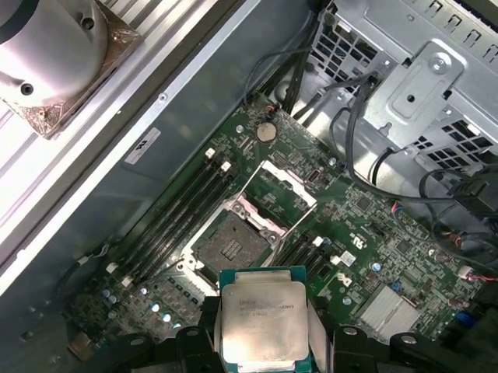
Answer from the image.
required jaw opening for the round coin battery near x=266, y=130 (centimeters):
2.1
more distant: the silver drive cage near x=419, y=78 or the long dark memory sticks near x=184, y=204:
long dark memory sticks
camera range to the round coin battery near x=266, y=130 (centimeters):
31.4
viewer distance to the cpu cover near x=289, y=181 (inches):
11.3
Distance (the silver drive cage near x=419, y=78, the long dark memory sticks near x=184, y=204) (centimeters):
23.6
